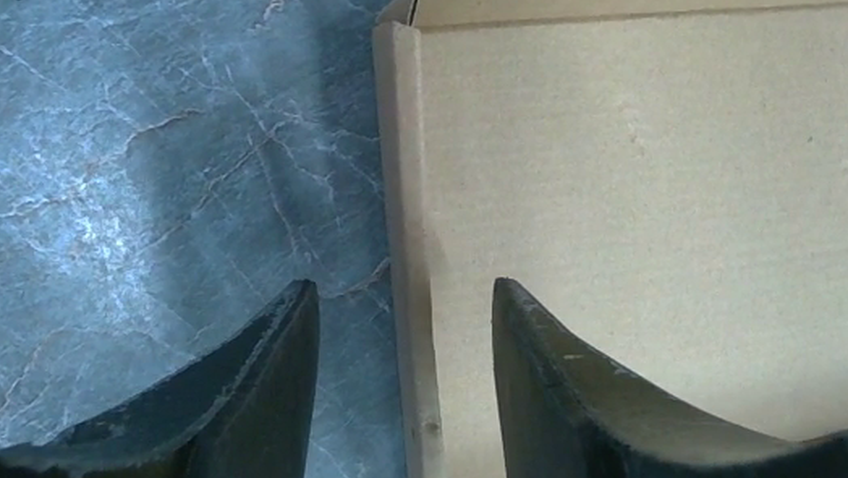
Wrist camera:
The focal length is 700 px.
- how far do I still have to push forward to be even with the box at (732, 54)
(A) 64 mm (B) 45 mm
- A
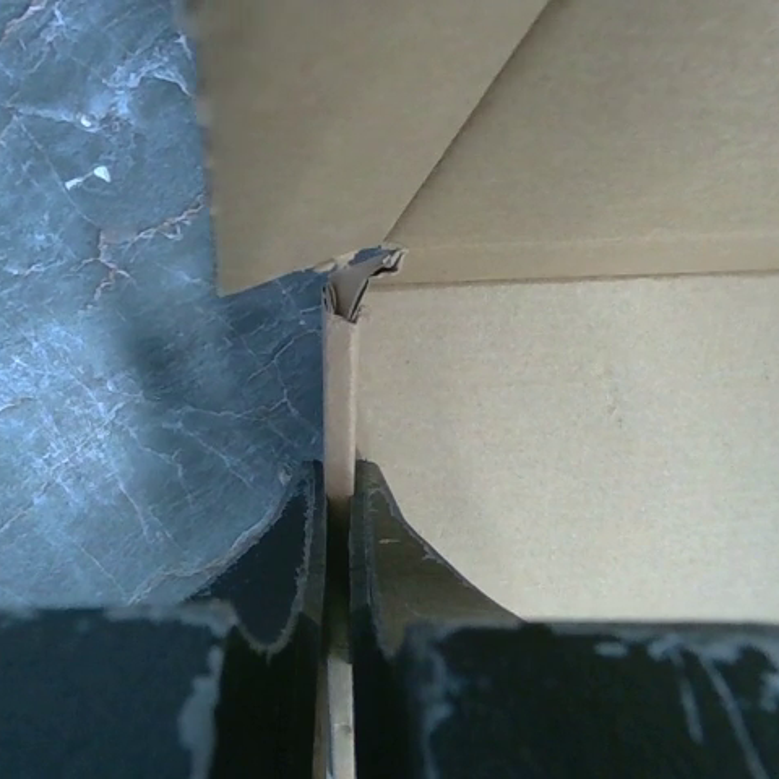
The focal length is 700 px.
- how far do I still have to push forward to be even with the box at (685, 437)
(A) 22 mm (B) 10 mm (C) 49 mm (D) 106 mm
- B
